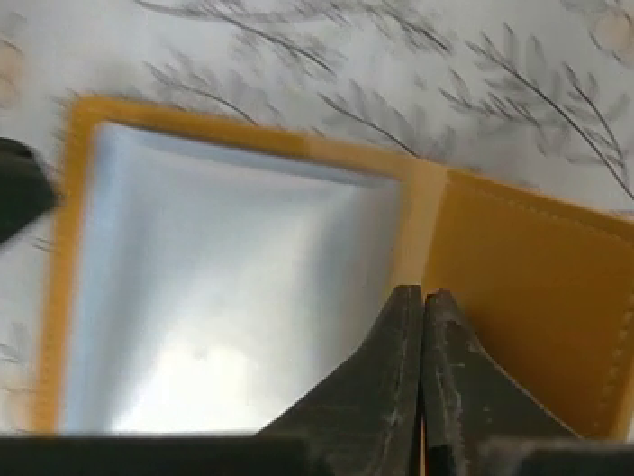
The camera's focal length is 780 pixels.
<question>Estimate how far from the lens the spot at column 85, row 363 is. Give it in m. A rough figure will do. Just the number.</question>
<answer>0.21</answer>
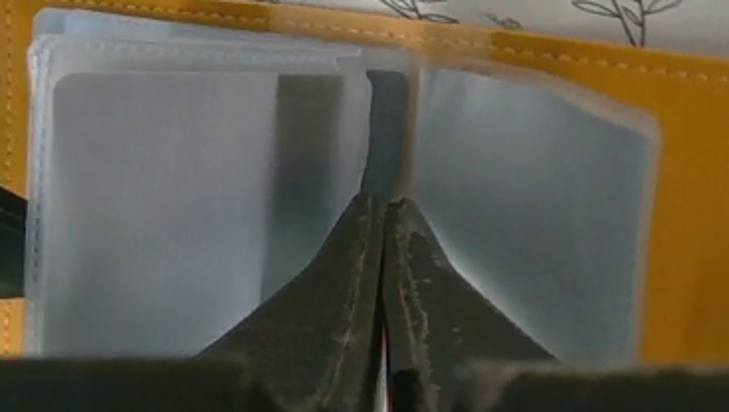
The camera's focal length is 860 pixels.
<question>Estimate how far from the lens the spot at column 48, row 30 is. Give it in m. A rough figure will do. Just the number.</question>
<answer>0.17</answer>
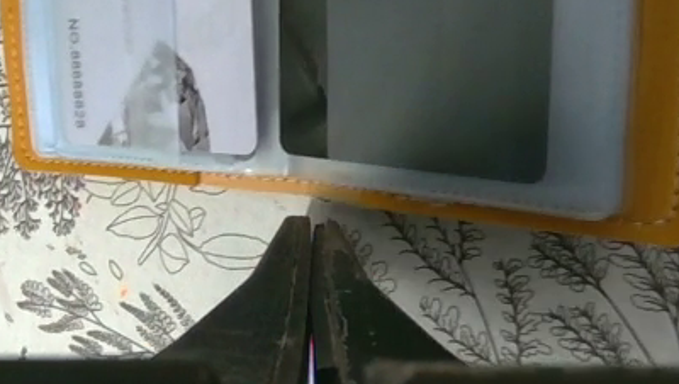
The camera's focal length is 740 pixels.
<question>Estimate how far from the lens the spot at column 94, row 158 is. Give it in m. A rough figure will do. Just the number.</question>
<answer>0.17</answer>
